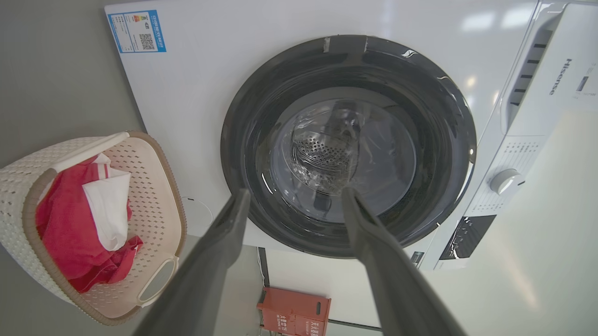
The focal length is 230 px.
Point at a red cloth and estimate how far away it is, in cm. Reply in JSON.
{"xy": [90, 265], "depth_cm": 36.9}
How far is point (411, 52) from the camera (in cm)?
31.7
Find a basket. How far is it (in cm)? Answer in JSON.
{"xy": [110, 302], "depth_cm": 38.4}
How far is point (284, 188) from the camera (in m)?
0.52
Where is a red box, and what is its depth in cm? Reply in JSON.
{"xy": [295, 311], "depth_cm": 139.5}
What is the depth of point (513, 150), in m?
0.39
